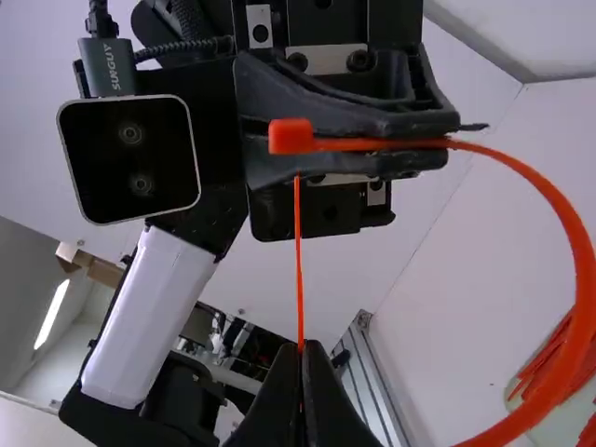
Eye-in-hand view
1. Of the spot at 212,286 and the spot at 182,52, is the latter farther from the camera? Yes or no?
no
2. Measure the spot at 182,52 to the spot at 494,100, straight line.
about 775 millimeters
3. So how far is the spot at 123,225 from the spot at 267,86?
about 795 millimeters
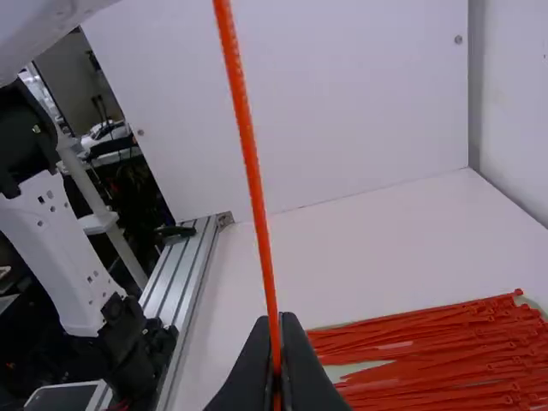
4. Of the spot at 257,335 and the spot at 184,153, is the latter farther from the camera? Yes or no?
yes
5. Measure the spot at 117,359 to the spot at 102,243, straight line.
about 1981 millimeters
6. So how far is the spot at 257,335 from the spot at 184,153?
about 783 millimeters
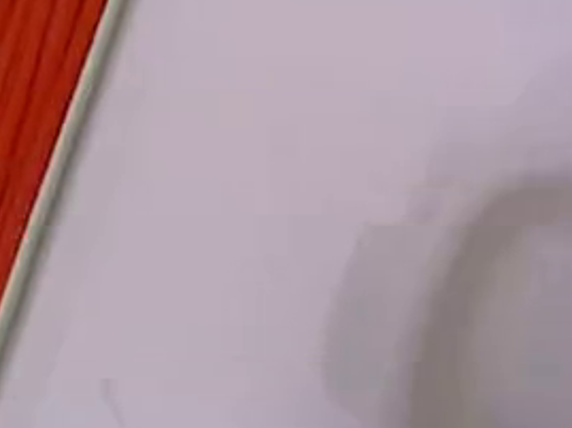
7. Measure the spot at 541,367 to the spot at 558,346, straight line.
about 9 millimeters
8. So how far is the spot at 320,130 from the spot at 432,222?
about 57 millimeters
